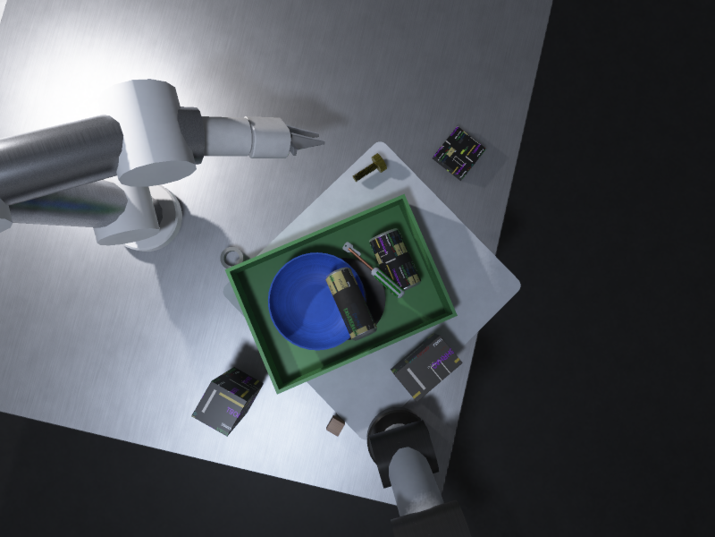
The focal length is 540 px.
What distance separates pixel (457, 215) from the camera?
44.6 inches

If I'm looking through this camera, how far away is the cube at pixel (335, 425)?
42.2 inches

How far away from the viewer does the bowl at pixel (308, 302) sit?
42.6 inches

